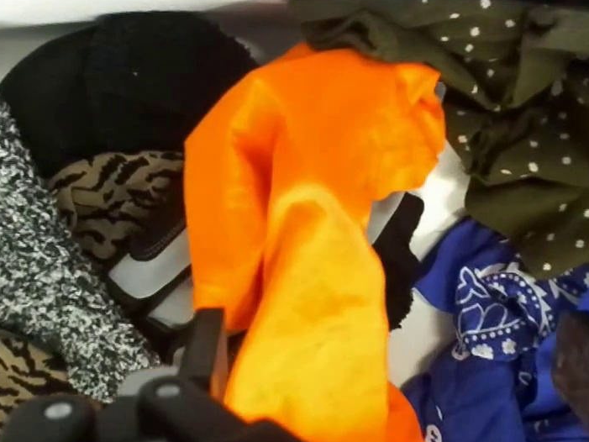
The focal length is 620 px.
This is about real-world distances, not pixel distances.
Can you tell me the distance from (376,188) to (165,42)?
0.112m

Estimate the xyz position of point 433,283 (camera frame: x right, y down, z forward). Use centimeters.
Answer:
(7.6, 3.4, 33.7)

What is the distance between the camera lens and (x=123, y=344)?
0.291 meters

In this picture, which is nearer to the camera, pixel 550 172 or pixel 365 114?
pixel 365 114

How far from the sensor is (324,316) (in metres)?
0.242

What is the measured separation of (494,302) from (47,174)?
23.4 centimetres

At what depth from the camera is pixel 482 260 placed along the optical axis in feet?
1.065

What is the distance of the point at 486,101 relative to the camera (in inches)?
11.04

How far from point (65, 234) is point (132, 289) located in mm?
40

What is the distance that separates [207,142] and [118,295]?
0.100 m

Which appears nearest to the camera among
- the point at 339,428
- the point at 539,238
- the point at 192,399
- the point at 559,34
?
the point at 192,399

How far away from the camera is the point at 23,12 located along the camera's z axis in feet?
0.801

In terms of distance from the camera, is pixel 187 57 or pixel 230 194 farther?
pixel 187 57

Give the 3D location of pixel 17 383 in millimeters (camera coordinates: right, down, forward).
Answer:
(-143, 84, 310)

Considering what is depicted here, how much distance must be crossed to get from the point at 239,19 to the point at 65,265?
0.452 ft

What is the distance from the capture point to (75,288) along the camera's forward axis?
0.285m

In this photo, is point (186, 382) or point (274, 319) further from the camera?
point (274, 319)

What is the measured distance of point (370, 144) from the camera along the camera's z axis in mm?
239

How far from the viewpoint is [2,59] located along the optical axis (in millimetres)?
301

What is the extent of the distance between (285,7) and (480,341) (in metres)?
0.193

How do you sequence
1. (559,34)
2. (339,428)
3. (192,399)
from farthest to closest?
1. (339,428)
2. (559,34)
3. (192,399)

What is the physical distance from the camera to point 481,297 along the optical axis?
1.081 feet

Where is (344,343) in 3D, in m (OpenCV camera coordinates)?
(0.020, 0.050, 0.249)
